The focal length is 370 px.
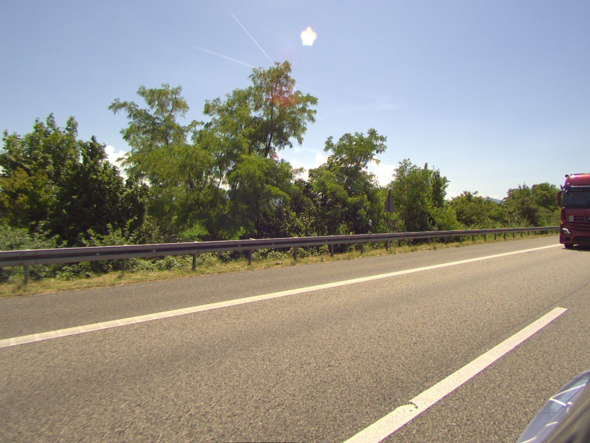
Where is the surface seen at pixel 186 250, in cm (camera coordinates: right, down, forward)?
(-289, 75, 955)

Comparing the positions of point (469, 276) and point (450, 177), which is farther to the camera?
point (450, 177)

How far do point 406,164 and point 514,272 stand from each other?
15009 mm

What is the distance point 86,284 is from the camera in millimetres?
7469

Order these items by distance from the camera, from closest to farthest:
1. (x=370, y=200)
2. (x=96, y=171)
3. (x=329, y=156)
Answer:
(x=96, y=171), (x=370, y=200), (x=329, y=156)

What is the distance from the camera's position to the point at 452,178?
33.0 meters

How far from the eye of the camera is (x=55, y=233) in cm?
1050

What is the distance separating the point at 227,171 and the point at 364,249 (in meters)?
7.36

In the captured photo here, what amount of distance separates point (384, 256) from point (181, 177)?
33.2 ft

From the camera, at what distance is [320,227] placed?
1728 centimetres

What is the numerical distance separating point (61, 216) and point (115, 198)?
1.72 m

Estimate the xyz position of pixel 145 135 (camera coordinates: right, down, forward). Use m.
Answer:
(-8.37, -4.63, 19.86)

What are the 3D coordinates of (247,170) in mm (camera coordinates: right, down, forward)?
(-1896, -1957, 14510)

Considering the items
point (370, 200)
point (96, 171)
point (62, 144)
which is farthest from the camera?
point (370, 200)

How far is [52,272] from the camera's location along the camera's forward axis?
955 centimetres

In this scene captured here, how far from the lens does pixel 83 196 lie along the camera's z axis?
1114cm

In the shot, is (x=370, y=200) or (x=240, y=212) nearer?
(x=240, y=212)

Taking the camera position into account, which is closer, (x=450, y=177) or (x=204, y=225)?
(x=204, y=225)

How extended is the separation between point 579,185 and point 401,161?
9.10m

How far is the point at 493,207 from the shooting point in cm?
3783

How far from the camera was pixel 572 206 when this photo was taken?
2011cm

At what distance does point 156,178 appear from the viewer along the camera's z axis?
17.3m

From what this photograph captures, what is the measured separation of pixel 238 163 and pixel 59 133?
6.84 metres
